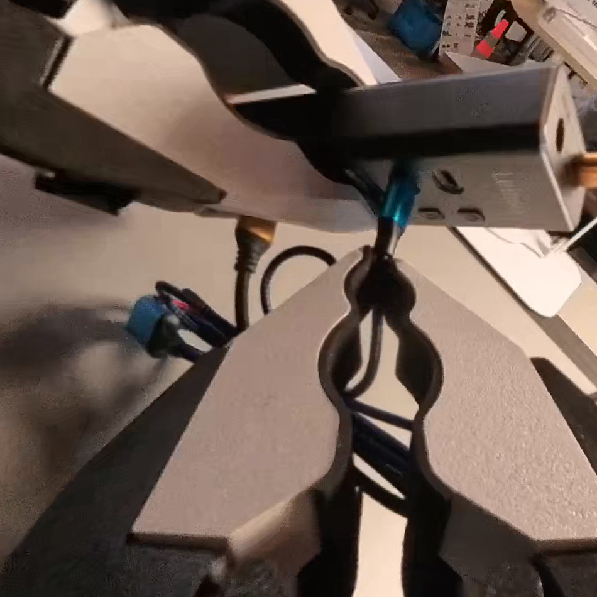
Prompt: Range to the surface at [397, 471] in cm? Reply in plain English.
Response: Measured from the camera, the surface at [397, 471] is 14.0 centimetres away.

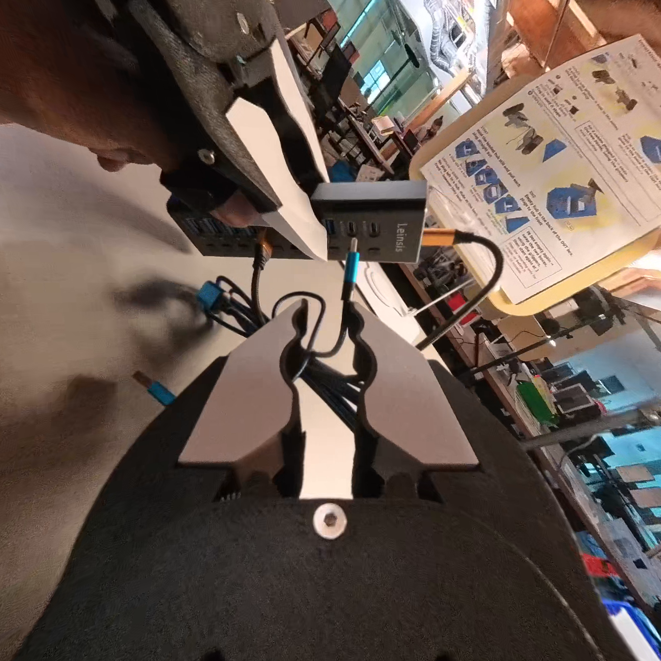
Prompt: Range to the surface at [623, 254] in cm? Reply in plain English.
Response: Measured from the camera, the surface at [623, 254] is 40.5 centimetres away.

